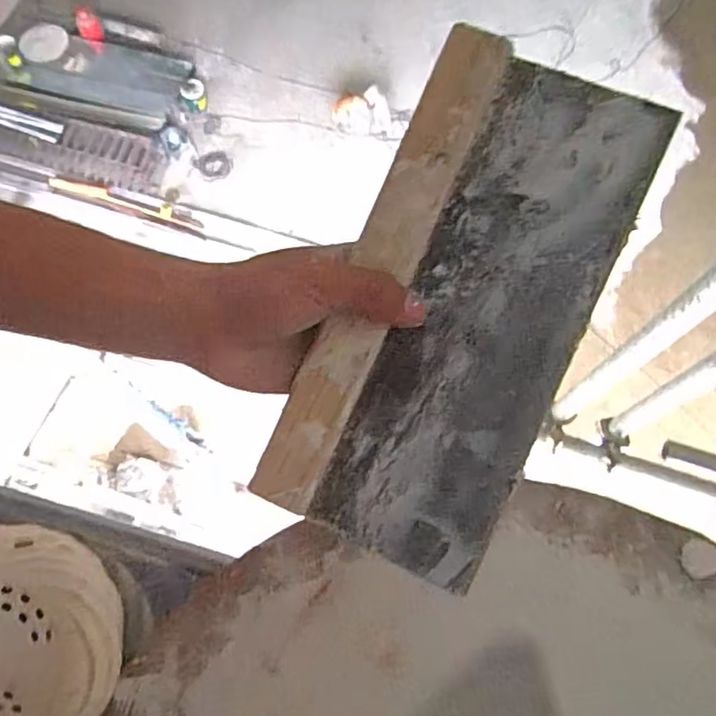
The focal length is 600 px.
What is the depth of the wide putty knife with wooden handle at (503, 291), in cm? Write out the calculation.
Edge pixels: (564, 75), (359, 543)
Physical size ≈ 24.6 cm
Apparent size = √((564 − 359)² + (543 − 75)²) = 511 px
Distance = focal length × physical size ÷ apparent size = 600 × 24.6 ÷ 511 = 28.9 cm
